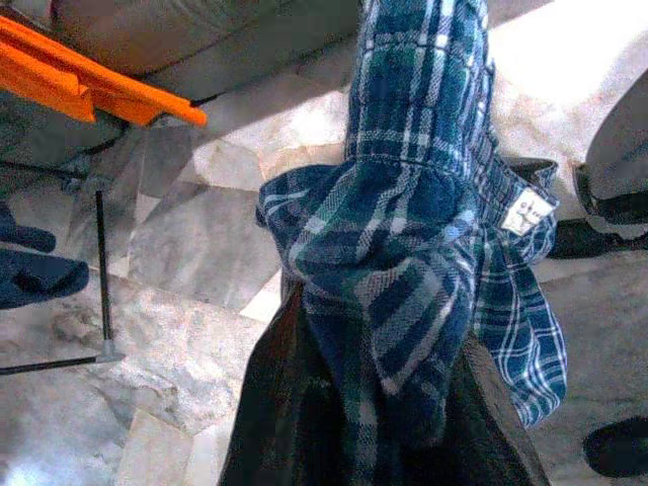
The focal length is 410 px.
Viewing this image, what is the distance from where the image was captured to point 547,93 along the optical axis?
782mm

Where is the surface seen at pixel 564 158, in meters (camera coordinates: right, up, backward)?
(0.427, 0.151, -0.735)

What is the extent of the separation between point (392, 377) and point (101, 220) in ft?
4.347

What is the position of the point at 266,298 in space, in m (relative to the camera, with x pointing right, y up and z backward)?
(-0.136, -0.126, -0.934)

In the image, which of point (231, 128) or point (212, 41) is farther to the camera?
point (231, 128)

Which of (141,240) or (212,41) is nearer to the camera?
(212,41)

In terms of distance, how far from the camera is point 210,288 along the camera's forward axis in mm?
1004

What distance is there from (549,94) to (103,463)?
1317 mm

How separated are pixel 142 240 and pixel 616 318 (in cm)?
108.9

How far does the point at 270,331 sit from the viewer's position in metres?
0.072

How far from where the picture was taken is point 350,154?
3.39 inches

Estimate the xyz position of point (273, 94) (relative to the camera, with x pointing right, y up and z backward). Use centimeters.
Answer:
(-13.5, 37.9, -105.0)

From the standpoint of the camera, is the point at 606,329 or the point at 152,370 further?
the point at 152,370

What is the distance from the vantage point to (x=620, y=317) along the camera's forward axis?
2.141 ft

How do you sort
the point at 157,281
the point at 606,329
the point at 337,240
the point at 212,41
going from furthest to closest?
the point at 157,281 → the point at 212,41 → the point at 606,329 → the point at 337,240

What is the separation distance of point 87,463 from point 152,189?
0.732m

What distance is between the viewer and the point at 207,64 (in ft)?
3.061

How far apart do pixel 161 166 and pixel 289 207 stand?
1186 millimetres

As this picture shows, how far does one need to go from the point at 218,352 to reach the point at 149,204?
0.479m

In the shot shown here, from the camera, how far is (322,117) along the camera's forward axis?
38.30 inches

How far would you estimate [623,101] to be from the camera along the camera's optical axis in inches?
12.53

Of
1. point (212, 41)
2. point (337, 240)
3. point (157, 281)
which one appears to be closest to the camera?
point (337, 240)

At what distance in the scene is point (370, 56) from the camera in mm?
87
